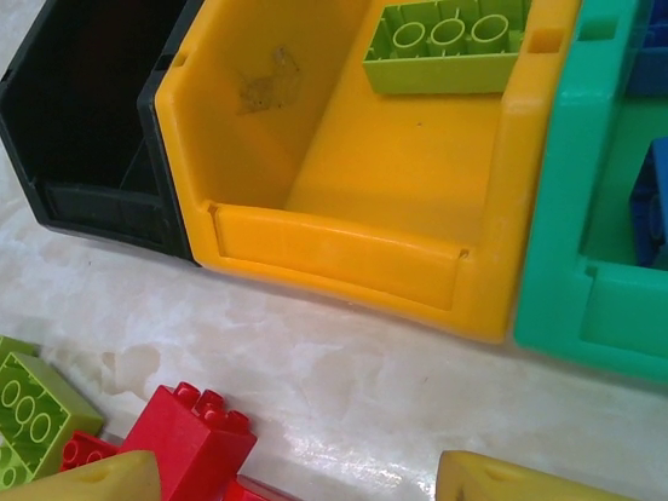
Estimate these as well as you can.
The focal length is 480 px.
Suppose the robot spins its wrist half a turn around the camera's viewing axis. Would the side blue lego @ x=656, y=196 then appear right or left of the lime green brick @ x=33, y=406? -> left
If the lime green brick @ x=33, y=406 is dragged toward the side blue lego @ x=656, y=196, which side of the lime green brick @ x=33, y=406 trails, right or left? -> left
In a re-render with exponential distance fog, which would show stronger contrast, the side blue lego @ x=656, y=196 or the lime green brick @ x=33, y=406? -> the side blue lego
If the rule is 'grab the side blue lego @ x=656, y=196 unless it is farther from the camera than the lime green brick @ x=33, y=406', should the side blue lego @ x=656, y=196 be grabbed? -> yes
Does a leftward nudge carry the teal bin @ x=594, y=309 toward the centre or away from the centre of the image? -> toward the centre
